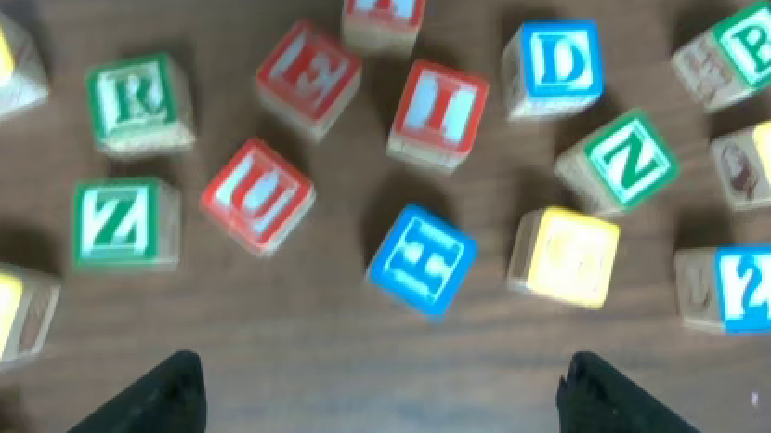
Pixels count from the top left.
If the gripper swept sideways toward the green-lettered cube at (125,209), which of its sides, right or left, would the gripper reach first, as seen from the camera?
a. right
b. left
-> a. right
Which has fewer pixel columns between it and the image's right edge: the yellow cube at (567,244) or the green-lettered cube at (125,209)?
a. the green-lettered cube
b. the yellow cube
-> b. the yellow cube
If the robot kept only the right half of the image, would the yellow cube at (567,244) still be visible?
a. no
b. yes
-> b. yes
